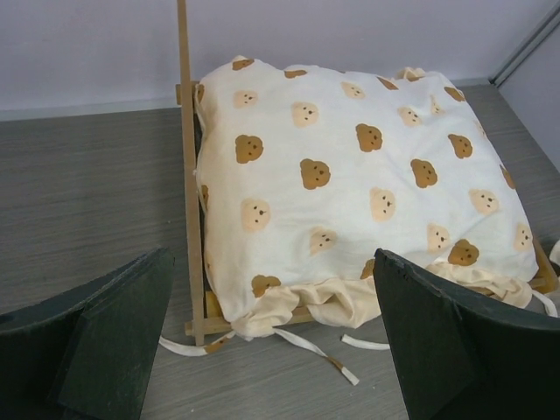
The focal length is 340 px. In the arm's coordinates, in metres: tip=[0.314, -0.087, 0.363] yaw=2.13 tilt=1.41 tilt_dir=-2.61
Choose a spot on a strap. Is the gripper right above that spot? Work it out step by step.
Strap: pixel (290, 337)
Where the gripper would land: (228, 359)
Offset right in the image ≈ 0.077 m
Offset up in the image ≈ 0.025 m
Image right, in the arm's axes = (cos(yaw), sin(yaw)) = (cos(2.13), sin(2.13)) = (-0.531, 0.848)
Image up, in the arm's axes = (-sin(yaw), cos(yaw)) = (-0.848, -0.531)
Move = offset right * image right + offset up * image up = 0.077 * (-0.531, 0.848) + 0.025 * (-0.848, -0.531) = (-0.062, 0.052) m
Target = tip + move = (0.314, -0.087) + (-0.062, 0.052) = (0.252, -0.035) m
Length of the move = sqrt((-0.062)^2 + 0.052^2) = 0.081 m
Lined up (within 0.02 m)? 0.081 >= 0.02, so no
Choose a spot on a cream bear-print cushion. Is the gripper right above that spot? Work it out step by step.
Cream bear-print cushion: pixel (327, 166)
Where the gripper would land: (228, 359)
Offset right in the image ≈ 0.088 m
Offset up in the image ≈ 0.182 m
Image right, in the arm's axes = (cos(yaw), sin(yaw)) = (cos(2.13), sin(2.13)) = (-0.531, 0.848)
Image up, in the arm's axes = (-sin(yaw), cos(yaw)) = (-0.848, -0.531)
Move = offset right * image right + offset up * image up = 0.088 * (-0.531, 0.848) + 0.182 * (-0.848, -0.531) = (-0.201, -0.022) m
Target = tip + move = (0.314, -0.087) + (-0.201, -0.022) = (0.113, -0.109) m
Length of the move = sqrt((-0.201)^2 + (-0.022)^2) = 0.202 m
Lined up (within 0.02 m)? 0.202 >= 0.02, so no
